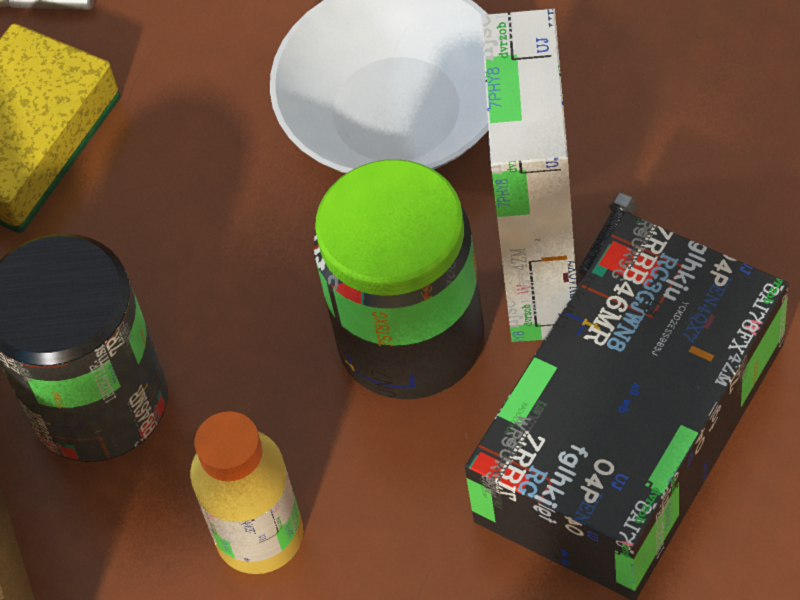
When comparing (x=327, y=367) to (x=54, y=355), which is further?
(x=327, y=367)

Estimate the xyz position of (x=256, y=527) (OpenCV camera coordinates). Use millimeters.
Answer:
(-69, 109, 1124)

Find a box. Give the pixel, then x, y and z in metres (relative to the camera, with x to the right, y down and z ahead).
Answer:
[628, 404], at (0.109, 0.050, 1.124)

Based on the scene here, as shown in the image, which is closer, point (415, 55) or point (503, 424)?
point (503, 424)

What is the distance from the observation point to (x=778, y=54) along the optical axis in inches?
51.09

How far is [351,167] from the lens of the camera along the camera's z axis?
4.151 ft

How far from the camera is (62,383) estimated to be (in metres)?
1.133

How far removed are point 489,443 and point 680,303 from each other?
0.391ft

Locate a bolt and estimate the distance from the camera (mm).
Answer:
(617, 210), 1244 mm

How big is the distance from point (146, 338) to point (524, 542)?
0.699 feet

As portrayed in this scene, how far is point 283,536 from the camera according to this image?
1147 millimetres

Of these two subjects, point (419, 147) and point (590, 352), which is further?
point (419, 147)

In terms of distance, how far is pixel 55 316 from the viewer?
3.694ft

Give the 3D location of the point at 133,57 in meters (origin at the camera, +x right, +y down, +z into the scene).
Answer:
(-0.152, -0.138, 1.341)

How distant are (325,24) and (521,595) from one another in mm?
352

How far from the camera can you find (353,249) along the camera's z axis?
1.120 metres

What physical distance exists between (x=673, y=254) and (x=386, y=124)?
20.7cm

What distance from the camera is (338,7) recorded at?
1.307 meters

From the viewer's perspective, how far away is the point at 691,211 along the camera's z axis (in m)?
1.251
